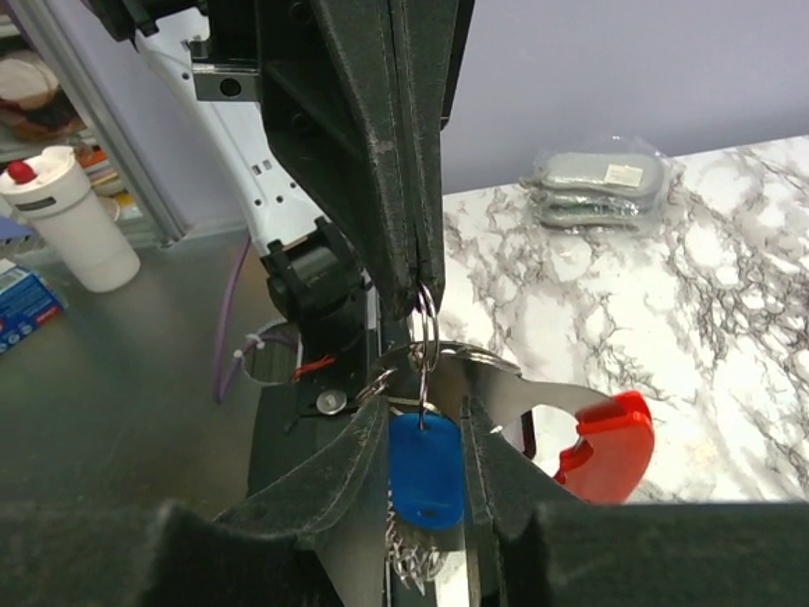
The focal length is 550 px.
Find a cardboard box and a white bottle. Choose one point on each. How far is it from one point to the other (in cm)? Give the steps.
Cardboard box: pixel (29, 302), depth ≈ 66.2 cm
White bottle: pixel (48, 187), depth ≈ 60.4 cm
Offset in the image plane ≈ 14.1 cm
Depth offset = 66.2 − 60.4 = 5.8 cm
Straight-line distance = √(offset in the image plane² + depth offset²) = √(14.1² + 5.8²) = 15.2 cm
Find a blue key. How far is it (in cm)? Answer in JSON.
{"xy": [425, 455], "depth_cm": 14.5}
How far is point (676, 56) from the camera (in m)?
0.71
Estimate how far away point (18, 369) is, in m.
0.64
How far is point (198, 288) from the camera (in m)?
0.70
